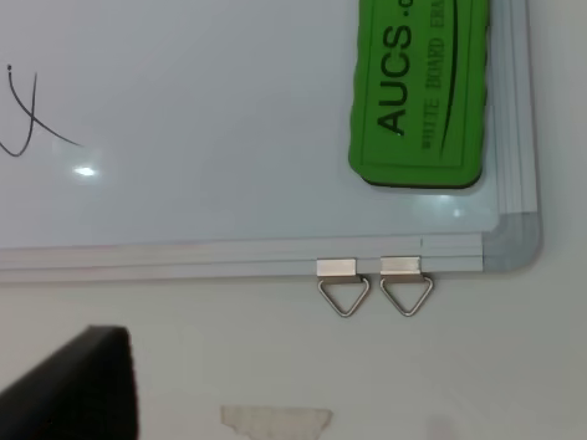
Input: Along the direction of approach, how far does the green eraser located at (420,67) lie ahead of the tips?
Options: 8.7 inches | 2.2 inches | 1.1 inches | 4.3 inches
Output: 8.7 inches
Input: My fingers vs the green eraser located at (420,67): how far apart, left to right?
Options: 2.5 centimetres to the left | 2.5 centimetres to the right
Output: 2.5 centimetres to the right
